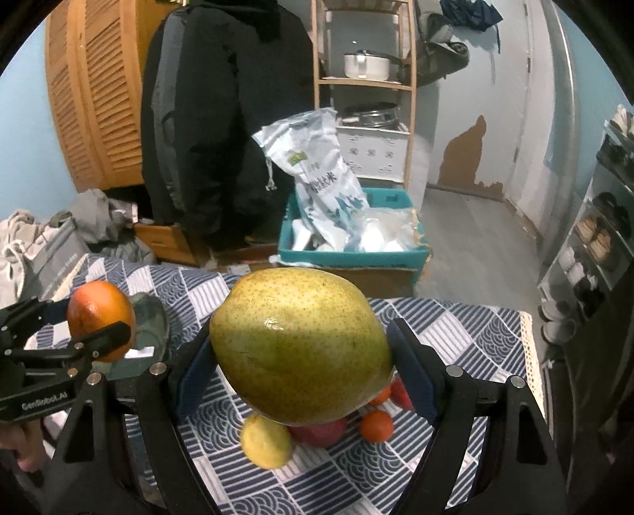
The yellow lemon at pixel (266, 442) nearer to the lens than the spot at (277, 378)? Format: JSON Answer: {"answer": false}
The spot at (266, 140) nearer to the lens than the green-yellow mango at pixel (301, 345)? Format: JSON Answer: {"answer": false}
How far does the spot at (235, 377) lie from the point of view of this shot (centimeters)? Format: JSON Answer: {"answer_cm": 8.2}
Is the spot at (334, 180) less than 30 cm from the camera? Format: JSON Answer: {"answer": false}
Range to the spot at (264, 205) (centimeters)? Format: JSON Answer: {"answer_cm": 67.6}
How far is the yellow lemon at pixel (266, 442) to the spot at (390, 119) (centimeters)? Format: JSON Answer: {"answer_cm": 87.5}
